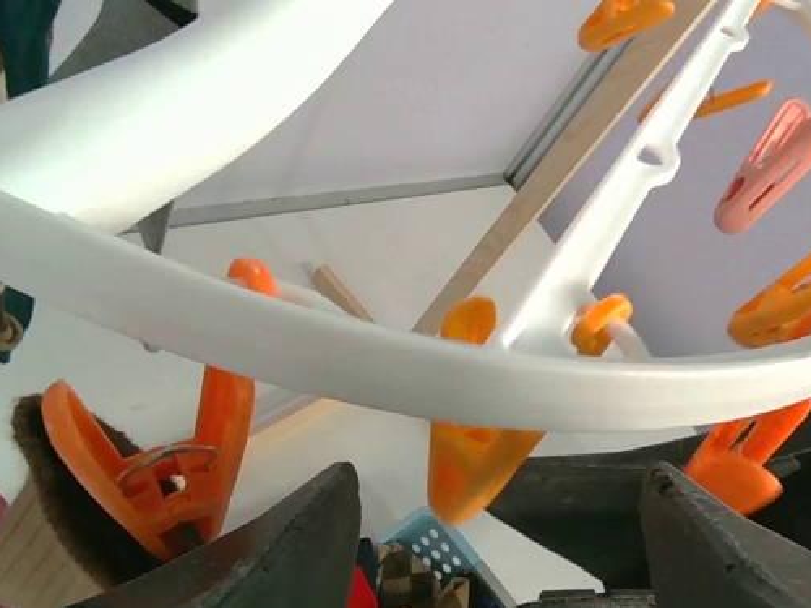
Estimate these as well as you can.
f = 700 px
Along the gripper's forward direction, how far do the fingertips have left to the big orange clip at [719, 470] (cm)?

Roughly 1.6 centimetres ahead of the tips.

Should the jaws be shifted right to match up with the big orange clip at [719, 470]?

Yes

